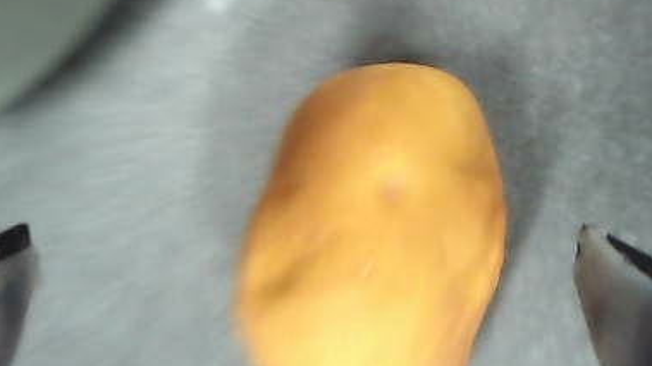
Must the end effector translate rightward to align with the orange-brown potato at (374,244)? yes
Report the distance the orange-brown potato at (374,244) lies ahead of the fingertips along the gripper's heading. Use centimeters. 3.1 cm
